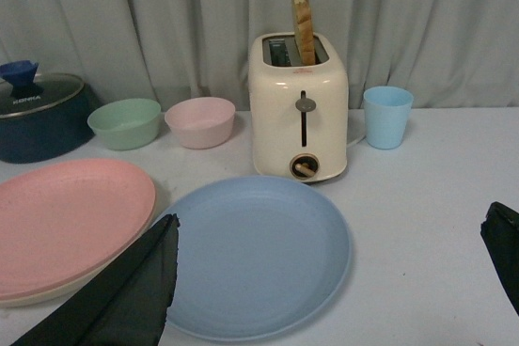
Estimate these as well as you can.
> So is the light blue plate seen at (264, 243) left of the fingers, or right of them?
Left, I think.
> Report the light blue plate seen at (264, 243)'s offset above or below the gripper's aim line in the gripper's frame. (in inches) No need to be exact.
It's 10 inches down.
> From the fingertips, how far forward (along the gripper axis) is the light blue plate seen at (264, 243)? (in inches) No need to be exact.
The light blue plate seen at (264, 243): 9 inches.
